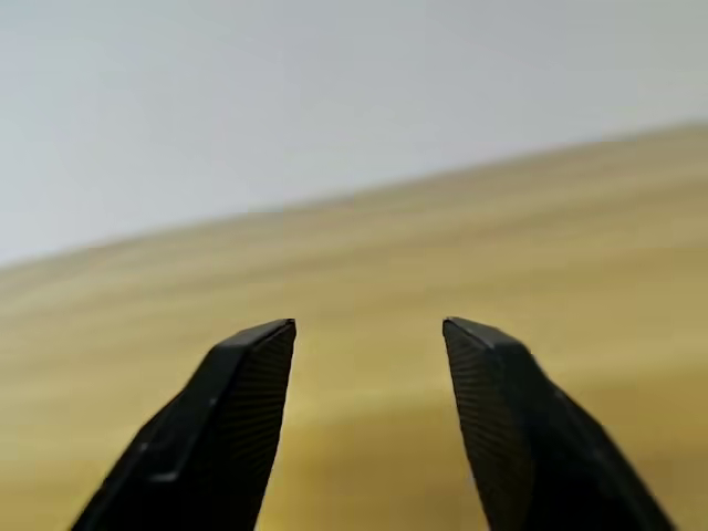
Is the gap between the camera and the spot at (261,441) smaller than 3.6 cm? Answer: no
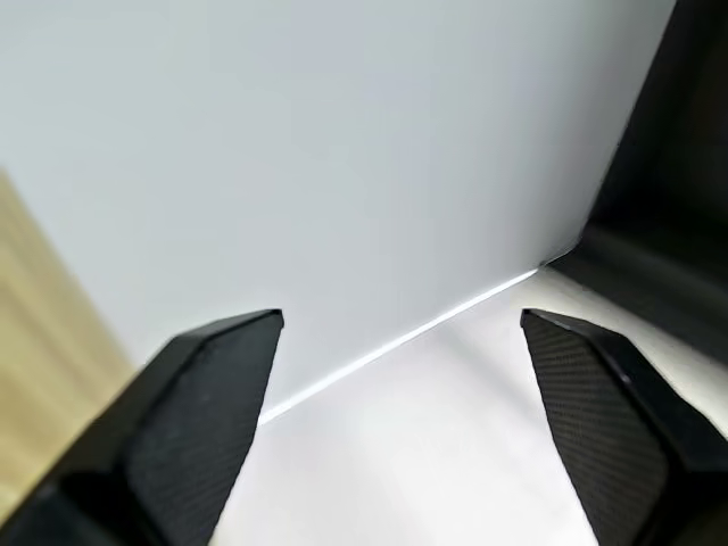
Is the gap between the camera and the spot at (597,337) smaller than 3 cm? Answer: no
